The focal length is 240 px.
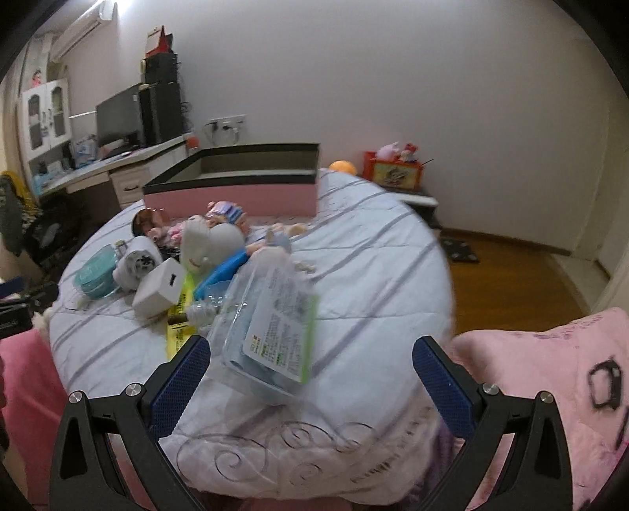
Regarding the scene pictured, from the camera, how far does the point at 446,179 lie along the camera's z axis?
1.396 metres

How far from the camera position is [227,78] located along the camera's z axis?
3.500ft

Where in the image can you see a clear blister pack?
[271, 326]

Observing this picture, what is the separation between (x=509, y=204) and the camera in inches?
55.84

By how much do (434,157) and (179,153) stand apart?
1.603 m

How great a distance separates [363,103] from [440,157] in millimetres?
621

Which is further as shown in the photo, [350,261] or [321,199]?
[321,199]

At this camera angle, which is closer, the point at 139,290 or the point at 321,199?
the point at 139,290

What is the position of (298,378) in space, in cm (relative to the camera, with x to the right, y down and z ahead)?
(-0.6, 6.1, 12.7)

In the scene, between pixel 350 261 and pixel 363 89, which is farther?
pixel 363 89

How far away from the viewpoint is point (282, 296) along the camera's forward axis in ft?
0.501

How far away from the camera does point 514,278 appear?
1.285 meters

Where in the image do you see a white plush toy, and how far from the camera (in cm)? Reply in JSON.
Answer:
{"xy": [208, 244], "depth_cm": 21.8}

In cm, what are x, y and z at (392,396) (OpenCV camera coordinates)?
(5.4, 8.3, 13.6)

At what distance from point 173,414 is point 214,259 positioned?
174 mm

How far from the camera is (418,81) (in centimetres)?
101.4

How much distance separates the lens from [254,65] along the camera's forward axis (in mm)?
1023

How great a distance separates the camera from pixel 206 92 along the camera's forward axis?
1117mm

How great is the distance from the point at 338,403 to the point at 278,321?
6.3cm
